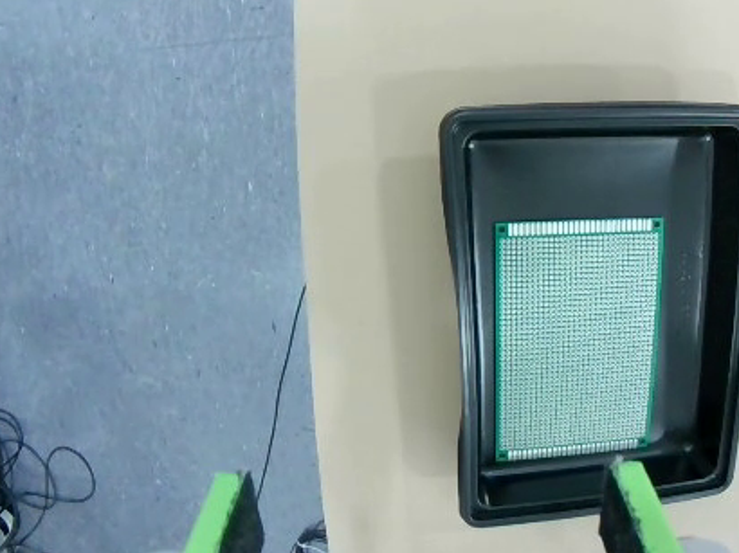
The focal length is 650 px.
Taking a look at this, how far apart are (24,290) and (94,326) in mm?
180

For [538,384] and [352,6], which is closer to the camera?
[352,6]

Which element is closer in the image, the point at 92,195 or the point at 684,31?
the point at 684,31

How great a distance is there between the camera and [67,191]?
47.36 inches

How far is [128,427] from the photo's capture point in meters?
1.327

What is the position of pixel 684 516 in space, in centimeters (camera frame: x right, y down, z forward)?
(17.4, 13.4, 31.7)

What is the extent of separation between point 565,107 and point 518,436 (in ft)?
0.503

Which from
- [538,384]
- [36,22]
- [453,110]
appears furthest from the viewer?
[36,22]

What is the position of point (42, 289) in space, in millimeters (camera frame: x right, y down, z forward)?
(-687, 24, 1253)

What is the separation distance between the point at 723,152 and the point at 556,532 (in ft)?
0.683

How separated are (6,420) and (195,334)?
1.785 feet

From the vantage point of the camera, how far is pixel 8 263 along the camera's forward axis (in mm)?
1241

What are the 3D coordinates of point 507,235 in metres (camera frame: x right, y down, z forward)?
(0.059, -0.018, 0.275)

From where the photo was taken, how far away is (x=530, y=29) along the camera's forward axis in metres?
0.257

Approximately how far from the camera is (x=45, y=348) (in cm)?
128.5

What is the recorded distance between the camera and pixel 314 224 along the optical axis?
10.76 inches

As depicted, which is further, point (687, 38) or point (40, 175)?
point (40, 175)

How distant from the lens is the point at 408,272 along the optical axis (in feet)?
0.916

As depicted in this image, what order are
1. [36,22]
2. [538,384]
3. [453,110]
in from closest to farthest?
[453,110] < [538,384] < [36,22]

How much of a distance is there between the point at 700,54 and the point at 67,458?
1474 mm

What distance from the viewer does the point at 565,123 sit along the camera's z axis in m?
0.243

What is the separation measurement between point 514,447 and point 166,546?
135.7cm

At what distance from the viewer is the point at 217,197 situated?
1205mm
